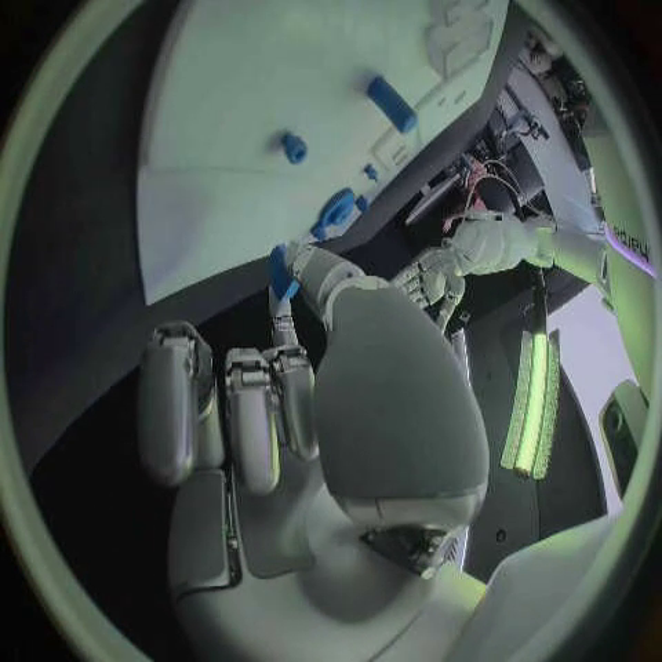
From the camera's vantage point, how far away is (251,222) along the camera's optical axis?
0.160 metres

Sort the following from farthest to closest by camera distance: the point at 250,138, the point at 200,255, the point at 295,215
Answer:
1. the point at 295,215
2. the point at 200,255
3. the point at 250,138

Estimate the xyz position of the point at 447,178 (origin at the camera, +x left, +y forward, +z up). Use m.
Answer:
(-1.022, 1.174, 1.023)

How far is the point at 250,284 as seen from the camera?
0.961 ft

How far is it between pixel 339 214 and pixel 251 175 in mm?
160

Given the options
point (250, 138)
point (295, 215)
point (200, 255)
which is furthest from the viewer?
point (295, 215)

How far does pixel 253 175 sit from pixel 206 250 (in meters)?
0.069

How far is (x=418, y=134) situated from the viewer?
192mm

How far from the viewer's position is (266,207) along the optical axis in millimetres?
158

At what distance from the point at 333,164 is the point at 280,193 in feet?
0.202

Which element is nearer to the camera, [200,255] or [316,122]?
[316,122]

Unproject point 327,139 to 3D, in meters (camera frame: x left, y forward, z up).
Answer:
(-0.001, 0.119, 0.121)

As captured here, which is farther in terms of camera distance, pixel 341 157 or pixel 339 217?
pixel 339 217

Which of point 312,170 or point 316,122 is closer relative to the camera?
point 316,122

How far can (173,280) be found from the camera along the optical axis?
5.17 inches

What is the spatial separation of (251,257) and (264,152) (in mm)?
138

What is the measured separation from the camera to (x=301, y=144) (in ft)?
0.292

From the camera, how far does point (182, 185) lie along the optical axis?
0.076 m

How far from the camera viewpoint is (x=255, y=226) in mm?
171

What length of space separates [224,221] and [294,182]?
0.071m

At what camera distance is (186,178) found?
0.246ft

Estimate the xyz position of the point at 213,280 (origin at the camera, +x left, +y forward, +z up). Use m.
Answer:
(0.134, 0.196, 0.047)

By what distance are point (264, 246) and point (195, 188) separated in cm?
13.2
